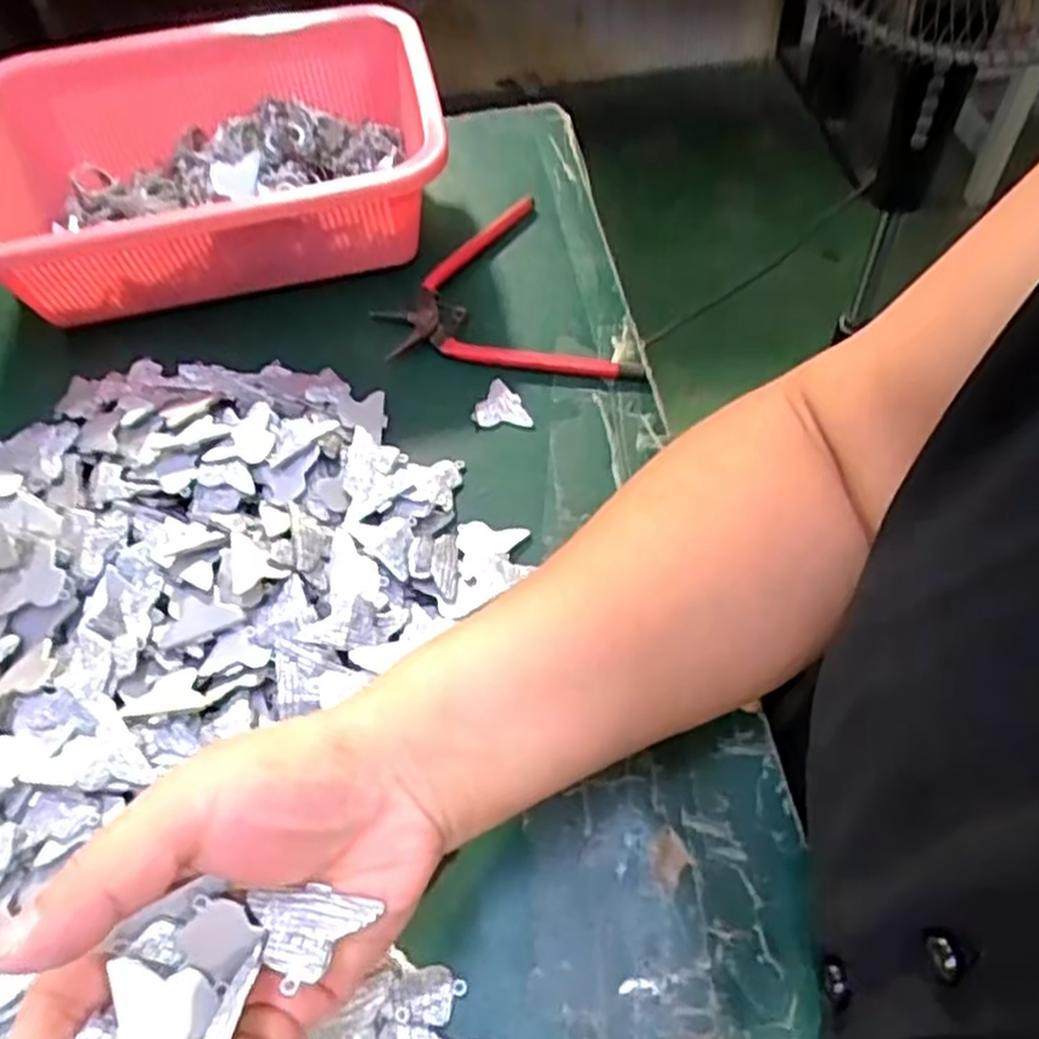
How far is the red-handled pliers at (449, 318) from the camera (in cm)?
46.2
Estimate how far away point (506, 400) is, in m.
0.420
